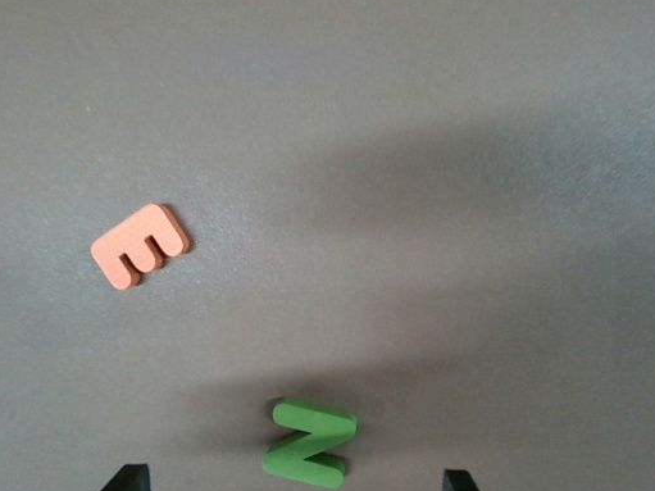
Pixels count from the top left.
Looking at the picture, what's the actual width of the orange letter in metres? 0.020 m.
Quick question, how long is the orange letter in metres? 0.033 m.
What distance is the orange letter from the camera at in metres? 0.179 m.
